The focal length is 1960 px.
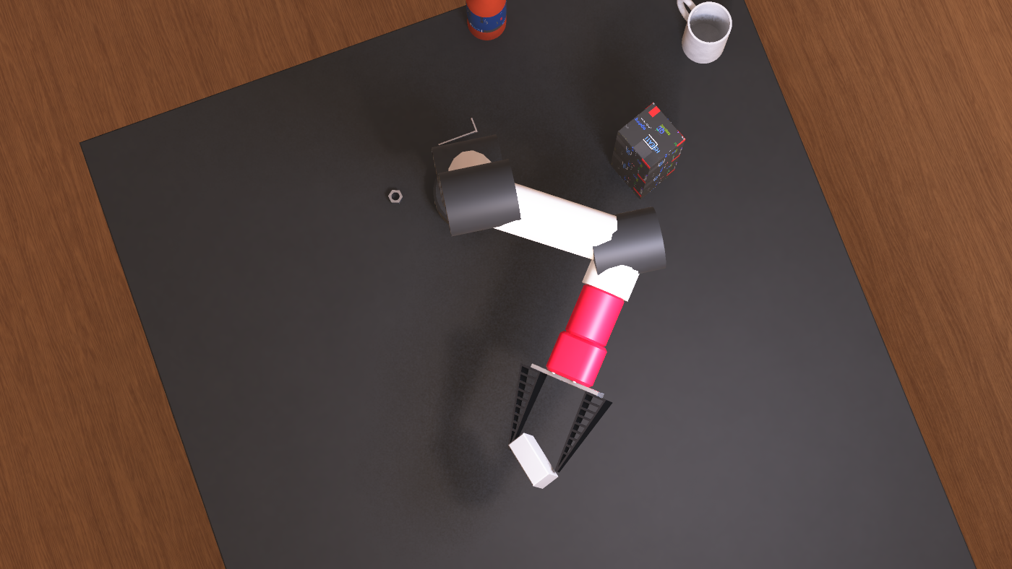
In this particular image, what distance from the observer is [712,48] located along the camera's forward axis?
2.928m

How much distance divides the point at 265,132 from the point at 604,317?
0.669m

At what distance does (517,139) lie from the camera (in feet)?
9.788

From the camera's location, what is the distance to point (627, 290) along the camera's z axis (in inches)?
104.11

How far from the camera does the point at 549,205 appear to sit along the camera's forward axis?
2598 millimetres

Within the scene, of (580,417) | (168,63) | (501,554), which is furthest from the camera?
(168,63)

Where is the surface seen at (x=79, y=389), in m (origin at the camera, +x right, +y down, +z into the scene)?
(-0.842, 0.208, 3.866)

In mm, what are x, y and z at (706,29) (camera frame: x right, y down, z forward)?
(308, -391, 3008)

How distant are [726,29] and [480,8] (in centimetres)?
38.0

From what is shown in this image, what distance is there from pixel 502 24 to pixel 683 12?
0.911 feet

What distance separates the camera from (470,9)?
9.502ft

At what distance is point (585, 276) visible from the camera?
2.655 m

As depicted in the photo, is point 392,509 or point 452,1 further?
point 452,1

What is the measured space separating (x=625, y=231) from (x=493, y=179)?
200 millimetres

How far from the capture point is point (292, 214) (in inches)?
116.67

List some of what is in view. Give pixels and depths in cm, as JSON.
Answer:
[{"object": "block", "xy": [533, 461], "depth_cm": 263.8}, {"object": "box", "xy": [647, 150], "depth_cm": 276.4}]

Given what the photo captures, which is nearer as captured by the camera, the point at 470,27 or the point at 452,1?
the point at 470,27

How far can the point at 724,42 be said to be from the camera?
9.631ft
